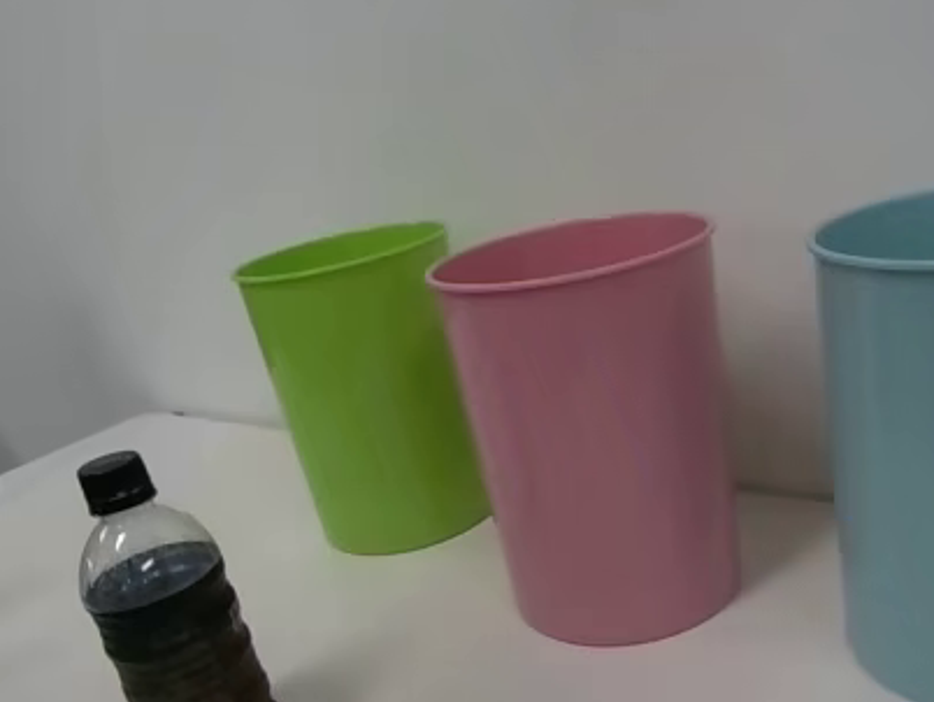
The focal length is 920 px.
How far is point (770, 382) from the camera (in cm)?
63.8
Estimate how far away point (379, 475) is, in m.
0.677
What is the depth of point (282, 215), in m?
0.862
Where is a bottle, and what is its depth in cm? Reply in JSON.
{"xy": [161, 600], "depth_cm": 43.7}
